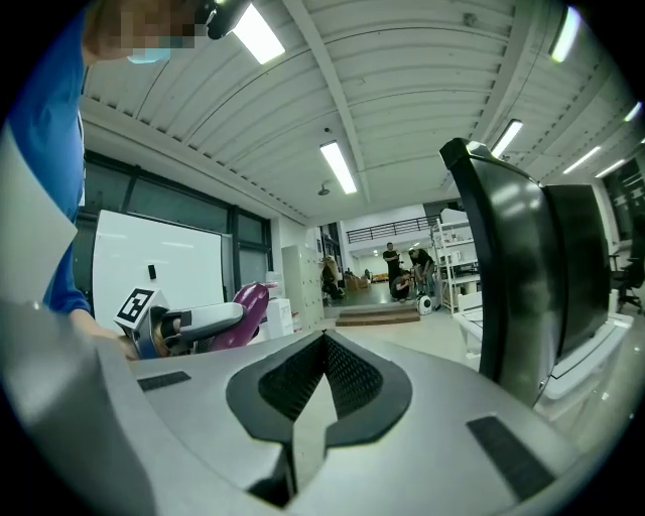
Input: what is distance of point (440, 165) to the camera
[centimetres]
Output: 224.8 centimetres
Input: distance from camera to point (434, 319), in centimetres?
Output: 241.0 centimetres
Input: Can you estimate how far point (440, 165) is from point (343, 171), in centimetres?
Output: 207.1 centimetres
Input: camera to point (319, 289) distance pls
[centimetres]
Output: 361.7 centimetres
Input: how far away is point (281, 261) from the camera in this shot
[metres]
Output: 3.176 metres
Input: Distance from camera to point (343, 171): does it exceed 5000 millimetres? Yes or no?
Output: no
